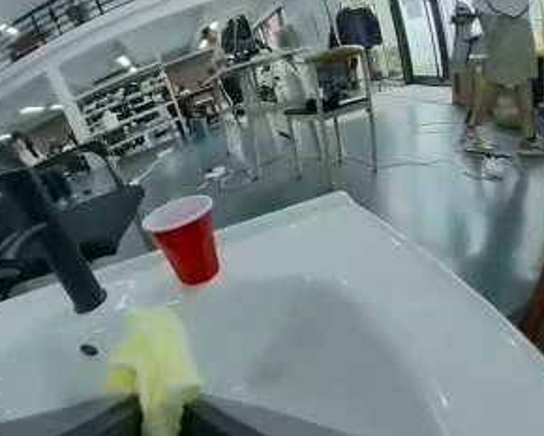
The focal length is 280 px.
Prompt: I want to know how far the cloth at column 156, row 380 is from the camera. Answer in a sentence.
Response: Seen from the camera, the cloth at column 156, row 380 lies at a depth of 7.9 cm.

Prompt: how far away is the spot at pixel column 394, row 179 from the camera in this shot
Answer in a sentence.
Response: The estimated depth of the spot at pixel column 394, row 179 from the camera is 165.7 cm.

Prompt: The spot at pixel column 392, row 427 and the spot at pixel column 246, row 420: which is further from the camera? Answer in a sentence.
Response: Of the two, the spot at pixel column 392, row 427 and the spot at pixel column 246, row 420, the farther is the spot at pixel column 392, row 427.

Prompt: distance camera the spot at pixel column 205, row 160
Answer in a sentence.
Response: The scene depth at the spot at pixel column 205, row 160 is 296.2 cm.

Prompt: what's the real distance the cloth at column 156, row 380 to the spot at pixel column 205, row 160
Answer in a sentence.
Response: The distance from the cloth at column 156, row 380 to the spot at pixel column 205, row 160 is 303.0 cm.

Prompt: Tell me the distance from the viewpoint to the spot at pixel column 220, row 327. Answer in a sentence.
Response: The range from the camera to the spot at pixel column 220, row 327 is 27.3 cm.

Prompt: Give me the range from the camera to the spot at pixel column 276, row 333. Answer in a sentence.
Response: The camera's distance to the spot at pixel column 276, row 333 comes out to 27.5 cm.

